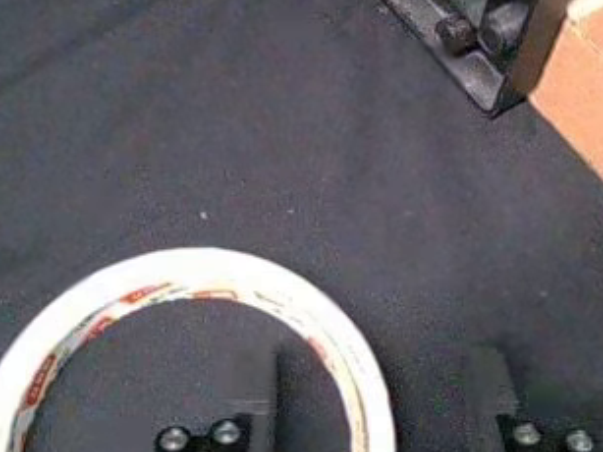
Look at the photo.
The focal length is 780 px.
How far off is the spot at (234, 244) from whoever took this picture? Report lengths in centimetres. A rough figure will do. 21
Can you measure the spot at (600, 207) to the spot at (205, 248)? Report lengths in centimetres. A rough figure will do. 11
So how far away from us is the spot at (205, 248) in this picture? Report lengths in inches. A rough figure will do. 8
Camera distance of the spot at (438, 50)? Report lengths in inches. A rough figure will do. 9
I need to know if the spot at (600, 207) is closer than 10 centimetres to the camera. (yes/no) No
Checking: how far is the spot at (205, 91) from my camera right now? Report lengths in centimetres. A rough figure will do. 23
